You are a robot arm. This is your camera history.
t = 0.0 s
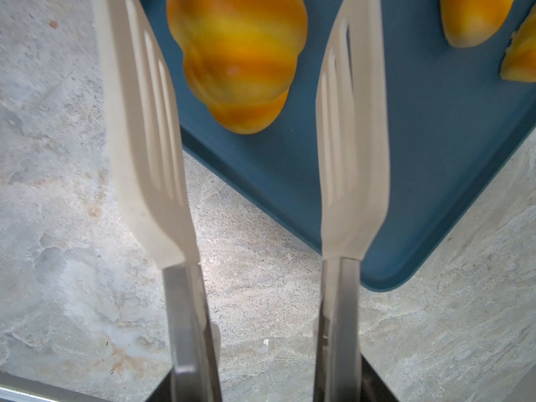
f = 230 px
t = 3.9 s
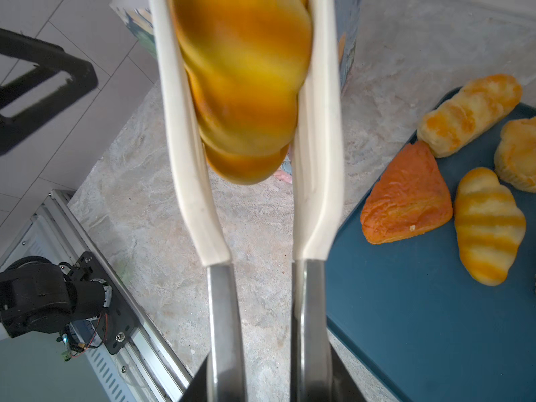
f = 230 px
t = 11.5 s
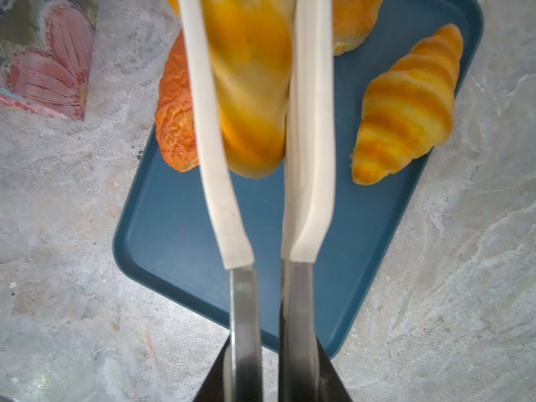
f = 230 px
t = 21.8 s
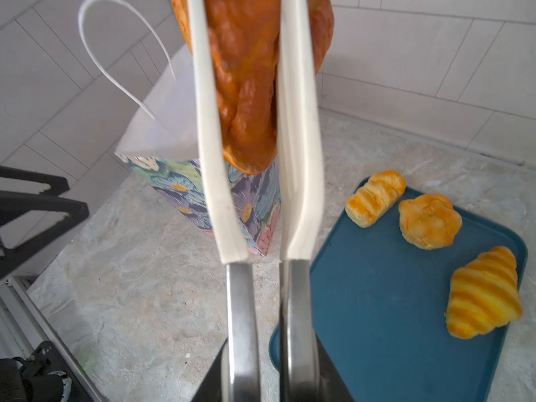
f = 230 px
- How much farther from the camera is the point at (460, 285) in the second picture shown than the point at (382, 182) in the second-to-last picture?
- 1.6 inches
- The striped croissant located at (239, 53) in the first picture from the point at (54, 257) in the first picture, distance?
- 6.6 inches
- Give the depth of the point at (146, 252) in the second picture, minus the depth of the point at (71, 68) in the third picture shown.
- 7.4 inches
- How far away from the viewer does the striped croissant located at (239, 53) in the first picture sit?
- 4.0 inches
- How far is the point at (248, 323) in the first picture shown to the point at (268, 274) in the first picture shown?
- 1.8 inches
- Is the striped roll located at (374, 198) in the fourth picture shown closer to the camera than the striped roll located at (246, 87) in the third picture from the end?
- No
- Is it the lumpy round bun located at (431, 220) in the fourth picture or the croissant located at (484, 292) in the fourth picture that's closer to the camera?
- The croissant
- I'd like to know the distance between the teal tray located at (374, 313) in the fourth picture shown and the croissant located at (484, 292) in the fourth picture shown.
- 5.7 inches
